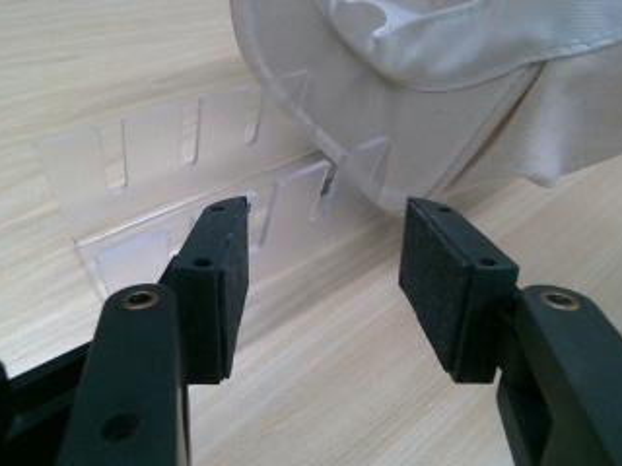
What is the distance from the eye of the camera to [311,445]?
0.177 m

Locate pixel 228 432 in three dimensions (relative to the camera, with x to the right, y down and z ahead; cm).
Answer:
(-3.4, 8.3, 17.4)

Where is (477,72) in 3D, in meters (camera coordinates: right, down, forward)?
(0.062, -0.060, 0.158)

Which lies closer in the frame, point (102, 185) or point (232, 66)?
point (102, 185)

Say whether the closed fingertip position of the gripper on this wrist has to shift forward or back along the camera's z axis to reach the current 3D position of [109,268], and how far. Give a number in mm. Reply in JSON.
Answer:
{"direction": "forward", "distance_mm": 31}

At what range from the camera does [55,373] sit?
6.7 cm

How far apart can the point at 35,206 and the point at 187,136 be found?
9.2cm

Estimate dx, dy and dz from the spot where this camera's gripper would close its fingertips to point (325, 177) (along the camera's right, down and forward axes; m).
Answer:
(0.000, -0.027, 0.081)

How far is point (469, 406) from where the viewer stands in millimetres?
200

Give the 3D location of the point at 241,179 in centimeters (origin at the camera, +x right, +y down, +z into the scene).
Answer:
(-4.3, -3.3, 26.1)

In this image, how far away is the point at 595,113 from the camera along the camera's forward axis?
15.2 cm

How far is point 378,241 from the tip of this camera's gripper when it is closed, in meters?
0.146

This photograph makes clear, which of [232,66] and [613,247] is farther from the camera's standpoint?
[232,66]

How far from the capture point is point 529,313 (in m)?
0.072

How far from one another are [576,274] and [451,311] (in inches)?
8.90

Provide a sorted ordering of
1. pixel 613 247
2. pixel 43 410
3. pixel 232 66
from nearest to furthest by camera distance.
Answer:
1. pixel 43 410
2. pixel 613 247
3. pixel 232 66

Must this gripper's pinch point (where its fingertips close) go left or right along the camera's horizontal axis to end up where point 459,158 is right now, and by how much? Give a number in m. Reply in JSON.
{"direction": "right", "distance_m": 0.054}

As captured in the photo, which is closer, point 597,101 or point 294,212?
point 597,101

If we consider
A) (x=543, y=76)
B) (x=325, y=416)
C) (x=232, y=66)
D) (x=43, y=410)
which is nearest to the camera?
(x=43, y=410)

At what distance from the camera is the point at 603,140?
0.529 feet

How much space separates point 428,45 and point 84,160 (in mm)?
153

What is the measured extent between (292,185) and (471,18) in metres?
0.092

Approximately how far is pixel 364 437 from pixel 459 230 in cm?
12.6

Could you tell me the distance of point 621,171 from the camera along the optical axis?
348 mm

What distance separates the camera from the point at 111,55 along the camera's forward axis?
32.4 cm

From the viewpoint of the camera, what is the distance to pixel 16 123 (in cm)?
26.1

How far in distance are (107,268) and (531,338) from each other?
0.421 feet
